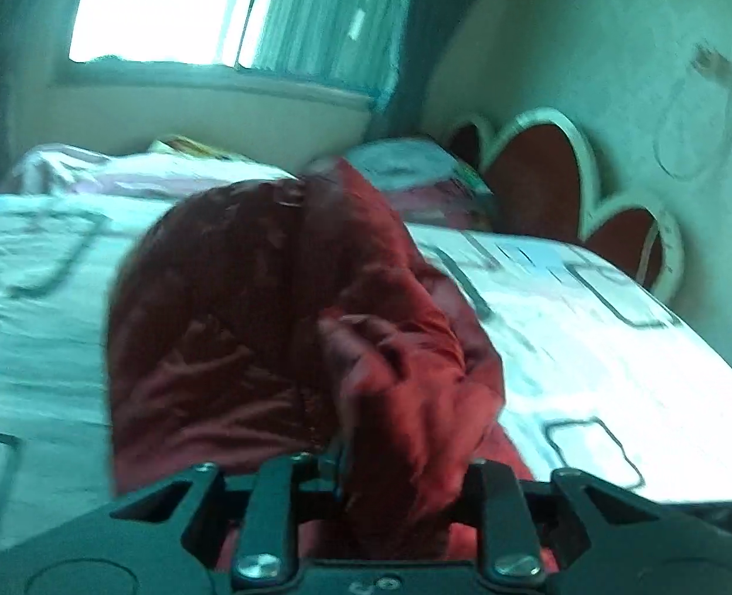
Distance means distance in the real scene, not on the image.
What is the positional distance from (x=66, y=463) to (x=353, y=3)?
192.3cm

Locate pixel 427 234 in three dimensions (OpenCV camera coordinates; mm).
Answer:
(114, -119, 816)

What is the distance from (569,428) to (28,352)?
547 mm

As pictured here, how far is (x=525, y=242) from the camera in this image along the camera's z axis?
36.10 inches

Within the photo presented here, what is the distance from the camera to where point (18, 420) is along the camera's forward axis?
0.850 ft

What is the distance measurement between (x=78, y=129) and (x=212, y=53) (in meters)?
0.606

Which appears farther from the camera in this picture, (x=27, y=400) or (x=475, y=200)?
(x=475, y=200)

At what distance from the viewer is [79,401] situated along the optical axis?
297 mm

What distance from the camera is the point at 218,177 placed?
0.849 m

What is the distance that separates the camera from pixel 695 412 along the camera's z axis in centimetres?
48.9

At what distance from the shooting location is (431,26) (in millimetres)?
1539

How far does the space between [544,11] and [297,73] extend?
3.400 ft

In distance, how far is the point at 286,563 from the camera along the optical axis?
5.9 cm

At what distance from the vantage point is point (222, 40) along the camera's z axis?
4.920 ft

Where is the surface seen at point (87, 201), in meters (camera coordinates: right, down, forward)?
(-0.456, -0.168, 0.606)

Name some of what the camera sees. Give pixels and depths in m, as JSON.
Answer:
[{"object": "bed", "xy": [604, 349], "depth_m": 0.587}]

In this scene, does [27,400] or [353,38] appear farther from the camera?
[353,38]
